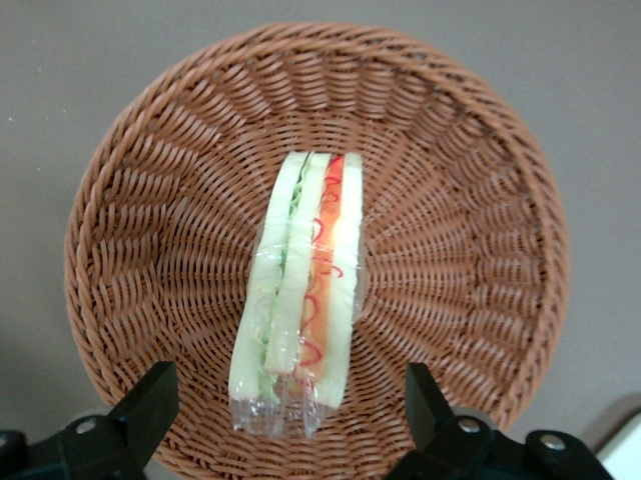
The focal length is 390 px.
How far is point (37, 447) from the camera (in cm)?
10.4
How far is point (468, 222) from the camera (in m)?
0.265
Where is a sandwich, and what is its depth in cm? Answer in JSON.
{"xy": [301, 290], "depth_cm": 17.5}
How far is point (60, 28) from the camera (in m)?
0.253
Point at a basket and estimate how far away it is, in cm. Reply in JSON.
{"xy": [471, 251], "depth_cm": 26.8}
